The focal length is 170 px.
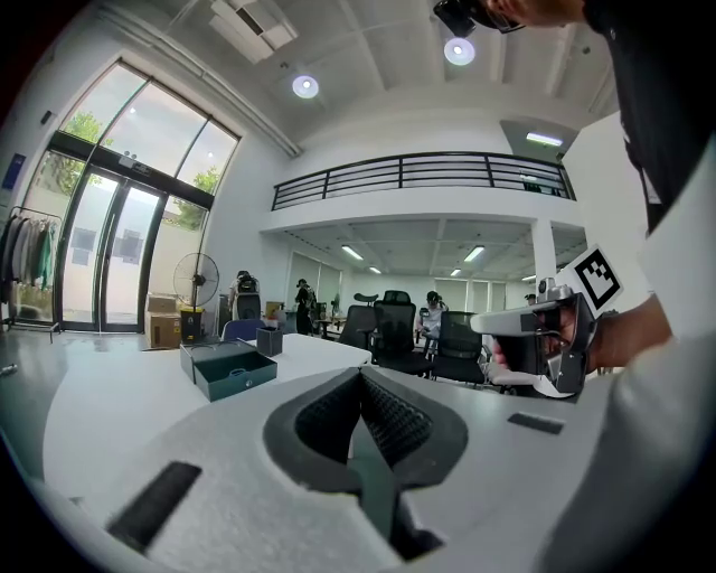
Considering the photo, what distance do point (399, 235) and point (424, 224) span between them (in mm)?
823

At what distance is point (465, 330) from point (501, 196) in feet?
6.99

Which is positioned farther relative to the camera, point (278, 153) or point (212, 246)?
point (278, 153)

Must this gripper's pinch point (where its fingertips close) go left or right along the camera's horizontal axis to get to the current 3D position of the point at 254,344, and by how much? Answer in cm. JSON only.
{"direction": "left", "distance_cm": 60.5}

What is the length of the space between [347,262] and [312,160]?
434.1cm

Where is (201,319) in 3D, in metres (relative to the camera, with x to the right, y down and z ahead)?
(-2.902, 0.665, 2.446)

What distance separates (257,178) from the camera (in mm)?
3530

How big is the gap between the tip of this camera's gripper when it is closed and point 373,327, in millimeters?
2000

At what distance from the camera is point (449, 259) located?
5044 mm

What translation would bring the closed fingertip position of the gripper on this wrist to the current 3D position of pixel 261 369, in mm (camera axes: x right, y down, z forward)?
(-312, 218, 346)

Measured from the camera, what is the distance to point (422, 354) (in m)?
1.80

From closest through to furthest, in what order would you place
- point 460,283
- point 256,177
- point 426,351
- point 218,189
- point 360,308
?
point 426,351
point 360,308
point 218,189
point 256,177
point 460,283

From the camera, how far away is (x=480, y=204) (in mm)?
2089

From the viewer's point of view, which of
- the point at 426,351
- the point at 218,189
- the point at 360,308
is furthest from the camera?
the point at 218,189

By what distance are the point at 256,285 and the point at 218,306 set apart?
113.6cm

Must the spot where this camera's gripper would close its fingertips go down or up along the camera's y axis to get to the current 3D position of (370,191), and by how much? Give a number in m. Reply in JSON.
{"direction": "up", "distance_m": 1.695}

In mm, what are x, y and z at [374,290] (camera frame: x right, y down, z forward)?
(713, 288, 7395)

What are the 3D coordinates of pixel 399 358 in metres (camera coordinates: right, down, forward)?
(0.437, 0.782, 1.650)

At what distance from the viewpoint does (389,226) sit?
3580mm

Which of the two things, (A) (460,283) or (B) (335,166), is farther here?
(A) (460,283)

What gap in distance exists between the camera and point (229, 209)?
3.04m

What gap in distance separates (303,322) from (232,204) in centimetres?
330.5

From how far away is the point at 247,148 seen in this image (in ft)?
10.10

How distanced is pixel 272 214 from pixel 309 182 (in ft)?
3.92

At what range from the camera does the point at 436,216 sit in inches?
95.58

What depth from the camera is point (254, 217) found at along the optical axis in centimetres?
365.6
